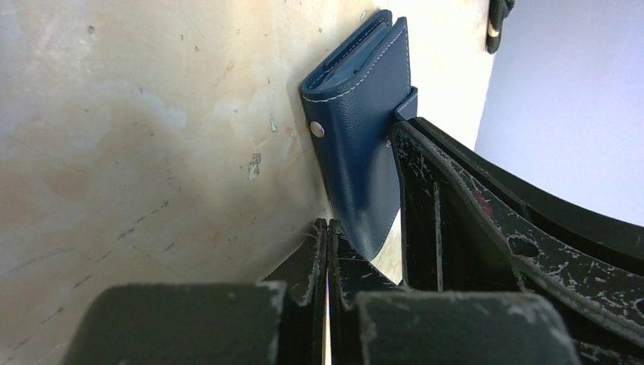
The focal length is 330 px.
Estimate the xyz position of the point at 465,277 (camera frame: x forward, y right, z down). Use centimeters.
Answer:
(13.5, 5.7, 4.0)

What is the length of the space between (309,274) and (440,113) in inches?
10.45

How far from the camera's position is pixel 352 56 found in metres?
0.128

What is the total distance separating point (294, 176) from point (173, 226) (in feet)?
0.171

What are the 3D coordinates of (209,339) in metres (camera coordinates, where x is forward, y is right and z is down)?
(0.030, -0.011, 0.014)

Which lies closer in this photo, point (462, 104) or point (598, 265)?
point (598, 265)

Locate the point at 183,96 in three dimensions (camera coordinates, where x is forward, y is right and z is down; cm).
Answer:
(7.8, -3.4, -2.0)

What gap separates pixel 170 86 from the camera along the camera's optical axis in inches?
2.94

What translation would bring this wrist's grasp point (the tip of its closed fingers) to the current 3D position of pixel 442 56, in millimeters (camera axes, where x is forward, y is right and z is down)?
(119, 94, -122)

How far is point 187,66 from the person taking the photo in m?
0.077

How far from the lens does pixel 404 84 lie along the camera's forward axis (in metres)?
0.163

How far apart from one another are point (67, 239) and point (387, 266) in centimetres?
24.9

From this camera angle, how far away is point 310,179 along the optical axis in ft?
0.452

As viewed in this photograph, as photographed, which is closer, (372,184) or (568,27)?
(372,184)

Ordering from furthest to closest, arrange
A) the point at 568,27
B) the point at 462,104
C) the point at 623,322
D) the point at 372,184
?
the point at 568,27 > the point at 462,104 > the point at 372,184 > the point at 623,322

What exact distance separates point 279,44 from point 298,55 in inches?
0.42

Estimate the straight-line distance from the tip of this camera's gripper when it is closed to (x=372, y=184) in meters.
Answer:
0.030

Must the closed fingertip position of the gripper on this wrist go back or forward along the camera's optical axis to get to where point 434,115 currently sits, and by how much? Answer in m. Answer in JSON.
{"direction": "forward", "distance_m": 0.142}

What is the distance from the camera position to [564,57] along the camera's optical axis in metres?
0.565

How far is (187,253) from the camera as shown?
0.091 meters

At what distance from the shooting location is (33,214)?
5.8 cm

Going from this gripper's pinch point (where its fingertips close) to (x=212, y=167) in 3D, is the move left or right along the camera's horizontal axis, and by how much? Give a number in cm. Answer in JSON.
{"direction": "left", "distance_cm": 3.2}

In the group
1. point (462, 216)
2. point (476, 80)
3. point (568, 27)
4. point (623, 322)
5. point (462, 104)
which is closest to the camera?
point (623, 322)

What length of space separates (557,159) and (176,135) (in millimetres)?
712

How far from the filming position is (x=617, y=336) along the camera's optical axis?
0.258 feet

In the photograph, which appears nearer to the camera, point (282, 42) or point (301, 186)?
point (282, 42)

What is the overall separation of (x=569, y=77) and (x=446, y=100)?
414mm
